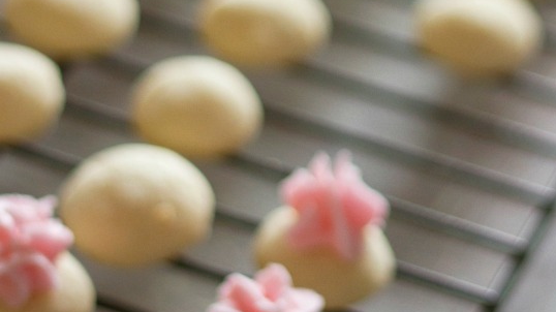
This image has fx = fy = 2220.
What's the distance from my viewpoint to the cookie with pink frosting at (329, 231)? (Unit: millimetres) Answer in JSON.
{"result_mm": 481}
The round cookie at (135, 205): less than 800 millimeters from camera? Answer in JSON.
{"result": true}
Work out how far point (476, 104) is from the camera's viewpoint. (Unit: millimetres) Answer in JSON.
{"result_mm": 544}
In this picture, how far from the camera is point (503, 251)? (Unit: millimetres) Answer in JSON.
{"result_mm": 501}
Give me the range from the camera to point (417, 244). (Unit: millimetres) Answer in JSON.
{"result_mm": 503}
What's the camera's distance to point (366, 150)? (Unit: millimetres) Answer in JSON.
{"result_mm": 524}
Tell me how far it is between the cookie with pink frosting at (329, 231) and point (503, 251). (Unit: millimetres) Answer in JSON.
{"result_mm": 44}
